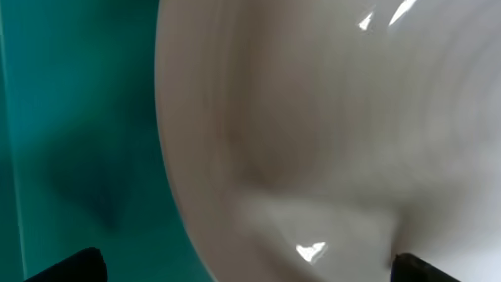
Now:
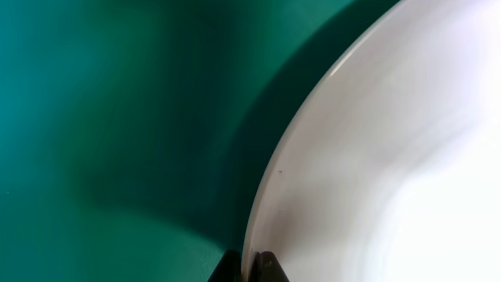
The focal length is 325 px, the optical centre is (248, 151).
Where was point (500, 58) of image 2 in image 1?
out of view
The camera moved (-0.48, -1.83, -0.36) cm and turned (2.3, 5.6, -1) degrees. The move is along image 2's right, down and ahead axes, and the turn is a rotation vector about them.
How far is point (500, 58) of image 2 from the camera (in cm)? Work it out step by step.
In image 1: out of view, so can't triangulate
Estimated depth ≈ 8.0 cm
